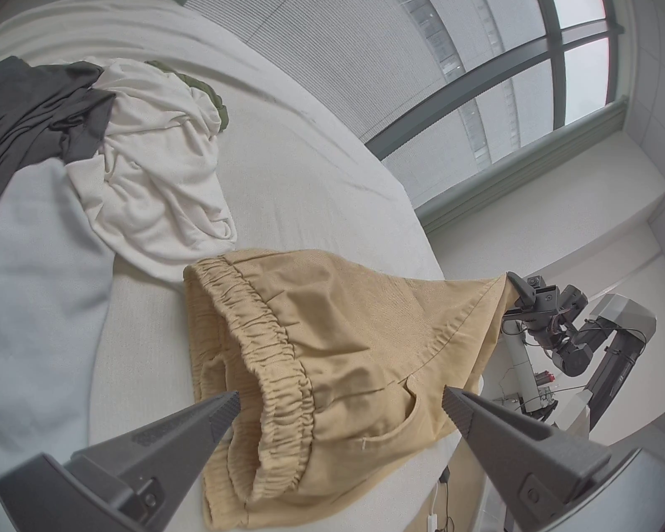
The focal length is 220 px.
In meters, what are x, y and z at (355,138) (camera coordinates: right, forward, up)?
(0.122, 1.073, 0.684)

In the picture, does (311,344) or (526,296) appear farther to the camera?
(526,296)

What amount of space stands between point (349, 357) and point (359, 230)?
14.85 inches

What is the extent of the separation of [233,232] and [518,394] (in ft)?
9.429

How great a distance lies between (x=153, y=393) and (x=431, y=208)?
199.5 centimetres

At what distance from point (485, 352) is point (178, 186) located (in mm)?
402

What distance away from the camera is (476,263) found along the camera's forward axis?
1797 millimetres

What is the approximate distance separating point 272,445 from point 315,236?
28.5 centimetres

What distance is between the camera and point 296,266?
6.02 inches

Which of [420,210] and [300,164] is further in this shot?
[420,210]

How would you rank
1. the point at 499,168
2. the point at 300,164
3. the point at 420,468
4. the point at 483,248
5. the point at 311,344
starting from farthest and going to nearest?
1. the point at 483,248
2. the point at 499,168
3. the point at 300,164
4. the point at 420,468
5. the point at 311,344

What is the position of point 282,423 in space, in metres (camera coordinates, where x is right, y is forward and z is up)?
(-0.024, 0.084, -0.072)

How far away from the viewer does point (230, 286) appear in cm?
12.9

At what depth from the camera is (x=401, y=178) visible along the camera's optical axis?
1622mm

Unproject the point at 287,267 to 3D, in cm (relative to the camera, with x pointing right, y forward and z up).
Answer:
(-3.2, 15.2, -0.1)

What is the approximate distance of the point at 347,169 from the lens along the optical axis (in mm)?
617

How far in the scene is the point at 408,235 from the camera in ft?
2.741

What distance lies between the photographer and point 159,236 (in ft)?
0.480

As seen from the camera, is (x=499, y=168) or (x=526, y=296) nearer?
(x=526, y=296)

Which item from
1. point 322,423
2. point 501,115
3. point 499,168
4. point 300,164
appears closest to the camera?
point 322,423

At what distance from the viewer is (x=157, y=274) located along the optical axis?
13.9 centimetres

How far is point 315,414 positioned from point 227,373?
0.063 m

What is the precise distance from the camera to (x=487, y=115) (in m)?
1.164
